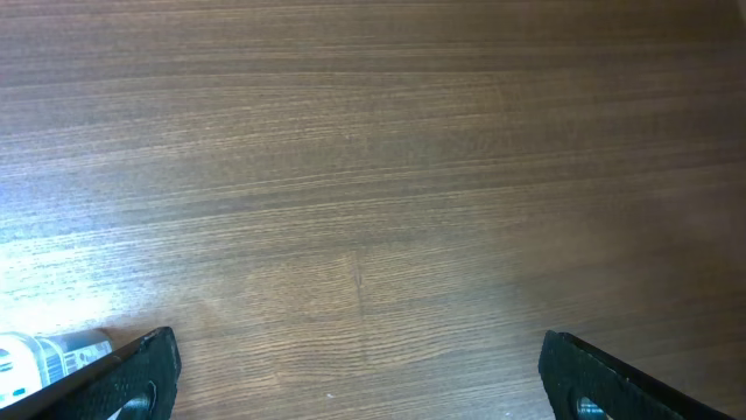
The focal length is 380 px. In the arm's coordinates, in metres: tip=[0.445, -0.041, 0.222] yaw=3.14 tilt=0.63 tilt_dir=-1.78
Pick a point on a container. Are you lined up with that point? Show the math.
Container: at (40, 359)
Going straight down, the gripper lands at: (329, 300)
Error right in the image: about -0.178 m
Error up in the image: about -0.033 m
Image right, in the arm's axes = (cos(yaw), sin(yaw)) = (cos(3.14), sin(3.14)) = (-1.000, 0.002)
Image up, in the arm's axes = (-sin(yaw), cos(yaw)) = (-0.002, -1.000)
Move = error right * image right + error up * image up = -0.178 * (-1.000, 0.002) + (-0.033) * (-0.002, -1.000) = (0.178, 0.033) m
Target = tip + move = (0.445, -0.041) + (0.178, 0.033) = (0.623, -0.008) m
Distance to move = sqrt(0.178^2 + 0.033^2) = 0.181 m
Lined up (within 0.02 m)? 0.181 >= 0.02, so no
